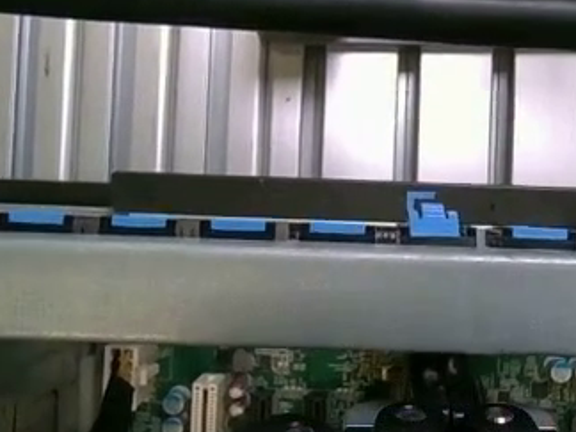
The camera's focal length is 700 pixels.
Input: Pixel column 344, row 358 is how far from the camera?
Output: approx. 27.2 cm
Input: Please tell me the depth of pixel column 512, row 296 as seen from the camera.
Output: approx. 11.5 cm
Input: How far apart are pixel column 107, row 285 and pixel column 9, row 320 in real space, point to point?
Output: approx. 1.8 cm
